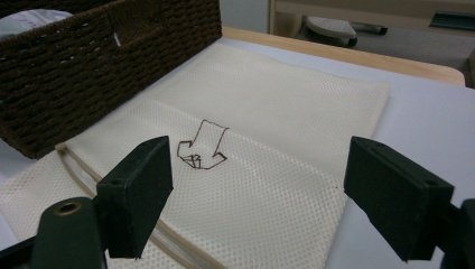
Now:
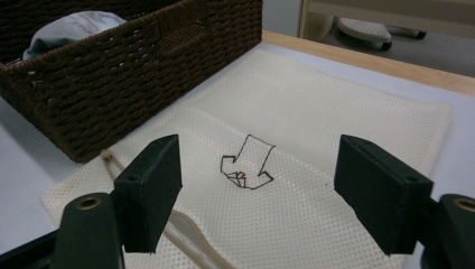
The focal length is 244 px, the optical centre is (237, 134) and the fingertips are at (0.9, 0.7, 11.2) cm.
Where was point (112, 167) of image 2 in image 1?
[68, 159]
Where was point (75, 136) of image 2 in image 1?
[26, 130]
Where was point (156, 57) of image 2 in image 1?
[110, 51]
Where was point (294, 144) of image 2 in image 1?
[247, 125]
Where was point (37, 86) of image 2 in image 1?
out of view
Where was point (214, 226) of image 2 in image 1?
[168, 204]
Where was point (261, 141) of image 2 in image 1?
[215, 125]
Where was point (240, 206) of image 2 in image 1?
[194, 185]
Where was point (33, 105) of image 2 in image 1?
out of view
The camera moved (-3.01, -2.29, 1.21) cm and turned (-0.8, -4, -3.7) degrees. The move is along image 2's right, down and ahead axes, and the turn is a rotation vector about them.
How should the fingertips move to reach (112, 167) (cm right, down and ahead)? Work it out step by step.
In image 1: (68, 159)
Lens distortion: small
Without the rotation = (68, 159) rotated by (0.8, 4, 3.7) degrees = (91, 145)
Disparity in y = 145 - 167 = -22 px
Pixels from centre = 145 - 134 = 11 px
Depth = (focal length * move down - pixels from centre * move ahead) / disparity = (244 * (-2.29) - 11 * 1.21) / (-22) = (-558.76 - 13.31) / (-22) = -572.07 / (-22) = 26.0 cm
Right of the camera = (x - centre x) * depth / focal length = (112 - 237) * 26.0 / 244 = -13.3 cm
Down from the camera = (y - centre y) * depth / focal length = (167 - 134) * 26.0 / 244 = 3.5 cm
Offset = (right, down, depth) - fingertips = (-13.3, 3.5, 26.0) - (0.9, 0.7, 11.2) = (-14.2, 2.8, 14.8) cm
Would closing now pinch that exact spot? no
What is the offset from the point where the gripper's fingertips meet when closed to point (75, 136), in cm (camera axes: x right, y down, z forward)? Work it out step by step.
In image 1: (26, 130)
Lens distortion: small
Without the rotation = (26, 130) rotated by (0.8, 4, 3.7) degrees = (55, 115)
Disparity in y = 115 - 136 = -21 px
Pixels from centre = 115 - 134 = -19 px
Depth = (focal length * move down - pixels from centre * move ahead) / disparity = (244 * (-2.29) - (-19) * 1.21) / (-21) = (-558.76 - (-22.99)) / (-21) = -535.77 / (-21) = 25.5 cm
Right of the camera = (x - centre x) * depth / focal length = (75 - 237) * 25.5 / 244 = -16.9 cm
Down from the camera = (y - centre y) * depth / focal length = (136 - 134) * 25.5 / 244 = 0.2 cm
Offset = (right, down, depth) - fingertips = (-16.9, 0.2, 25.5) - (0.9, 0.7, 11.2) = (-17.8, -0.5, 14.3) cm
Would closing now pinch that exact spot? no
